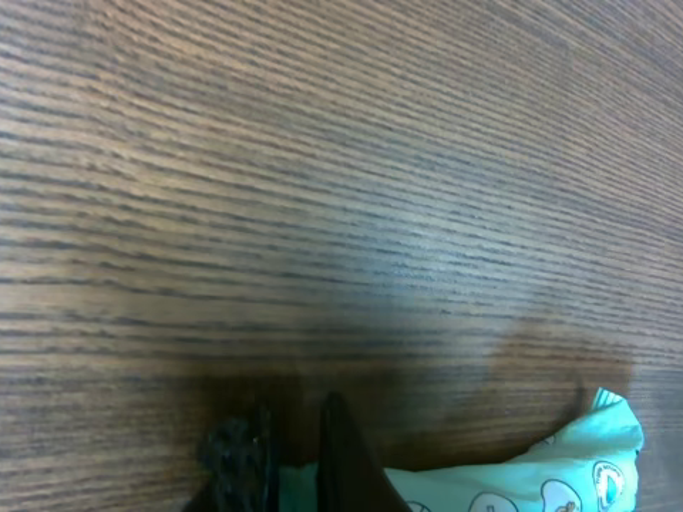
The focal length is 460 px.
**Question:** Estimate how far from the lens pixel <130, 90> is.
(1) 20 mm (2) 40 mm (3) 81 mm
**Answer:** (3)

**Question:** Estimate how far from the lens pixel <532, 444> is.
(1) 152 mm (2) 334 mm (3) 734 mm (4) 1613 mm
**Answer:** (1)

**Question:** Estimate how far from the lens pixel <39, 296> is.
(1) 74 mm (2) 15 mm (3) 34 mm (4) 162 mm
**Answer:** (1)

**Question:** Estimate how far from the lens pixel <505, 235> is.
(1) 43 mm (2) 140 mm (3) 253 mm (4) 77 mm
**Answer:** (2)

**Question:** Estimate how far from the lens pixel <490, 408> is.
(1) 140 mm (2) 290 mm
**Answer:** (1)

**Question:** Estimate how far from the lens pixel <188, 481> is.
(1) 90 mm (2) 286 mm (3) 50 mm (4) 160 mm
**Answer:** (1)

